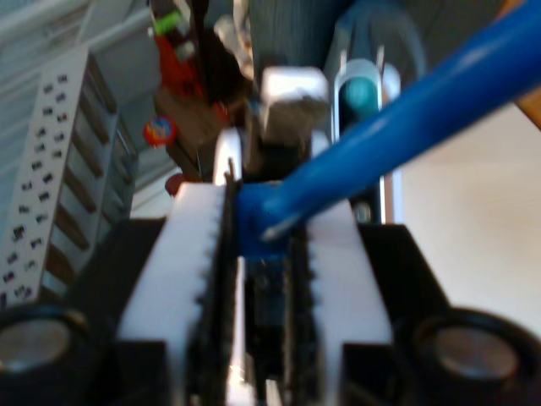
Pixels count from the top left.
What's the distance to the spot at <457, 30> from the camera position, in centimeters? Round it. ~154 centimeters
